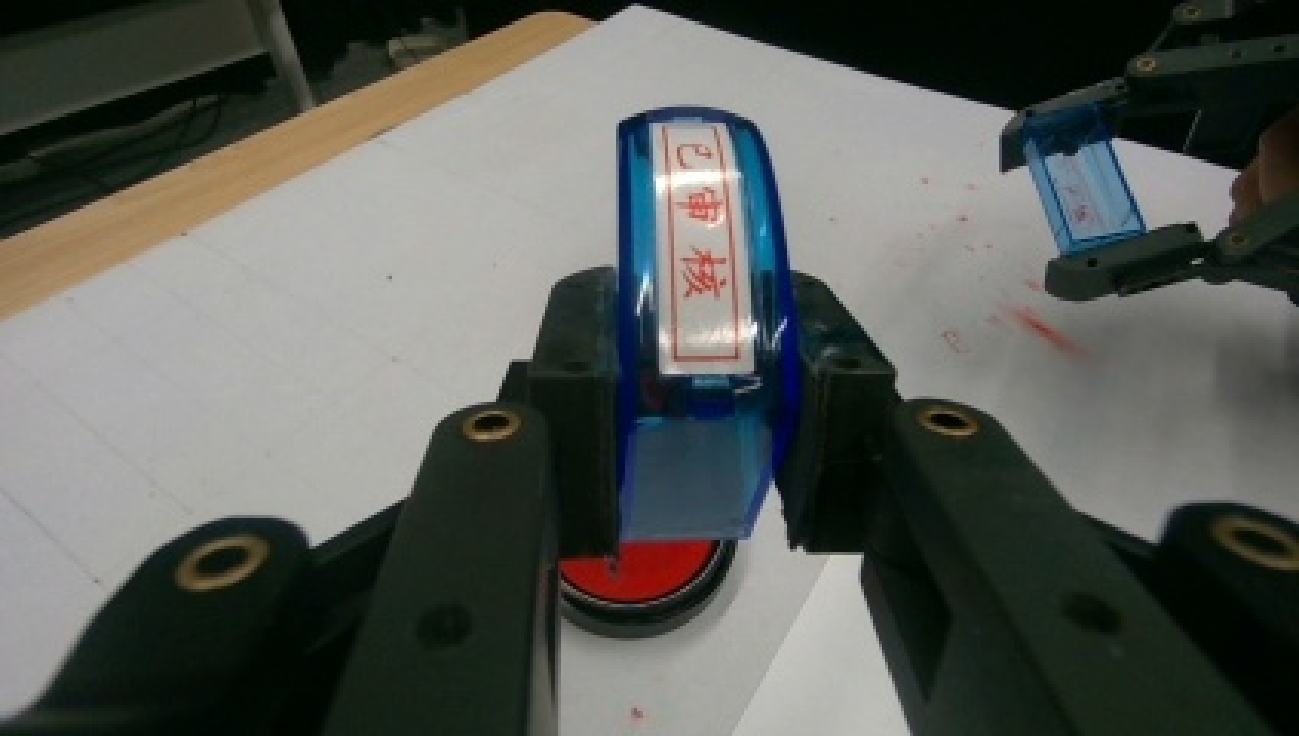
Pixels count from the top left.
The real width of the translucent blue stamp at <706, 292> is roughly 2 centimetres.
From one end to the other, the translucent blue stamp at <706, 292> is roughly 7 centimetres.
